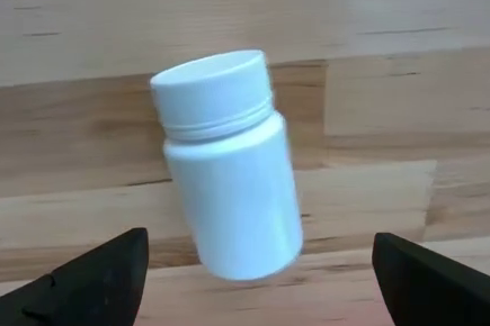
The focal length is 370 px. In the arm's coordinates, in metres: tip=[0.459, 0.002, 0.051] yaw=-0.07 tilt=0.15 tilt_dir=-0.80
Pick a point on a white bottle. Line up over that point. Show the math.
White bottle: pixel (228, 162)
Where the gripper would land: (261, 234)
Error right in the image ≈ -0.011 m
Error up in the image ≈ 0.025 m
Image right, in the arm's axes = (cos(yaw), sin(yaw)) = (cos(-0.07), sin(-0.07)) = (0.998, -0.070)
Image up, in the arm's axes = (-sin(yaw), cos(yaw)) = (0.070, 0.998)
Move = error right * image right + error up * image up = -0.011 * (0.998, -0.070) + 0.025 * (0.070, 0.998) = (-0.009, 0.026) m
Goal = tip + move = (0.459, 0.002) + (-0.009, 0.026) = (0.450, 0.028) m
Distance to move = sqrt((-0.009)^2 + 0.026^2) = 0.028 m
Lined up before moving (within 0.02 m)? 0.028 >= 0.02, so no
